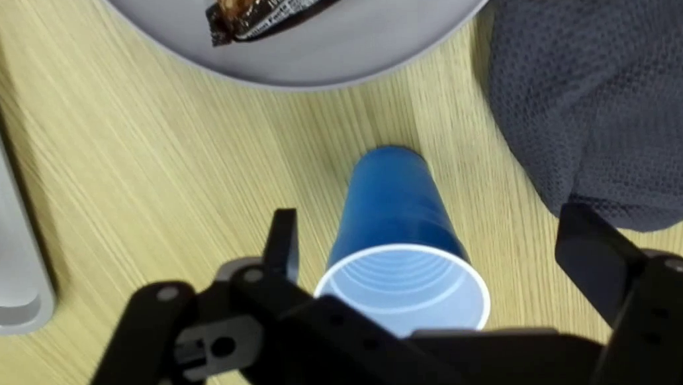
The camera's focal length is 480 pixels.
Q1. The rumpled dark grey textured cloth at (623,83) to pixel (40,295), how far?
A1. 45.9 centimetres

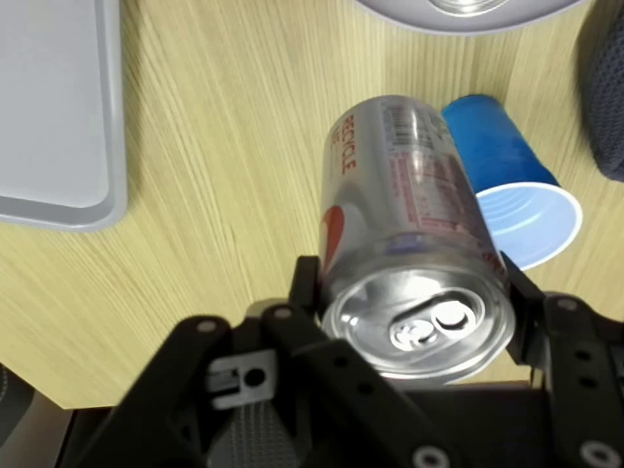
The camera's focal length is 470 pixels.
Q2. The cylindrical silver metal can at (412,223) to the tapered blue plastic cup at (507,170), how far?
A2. 18.3 centimetres

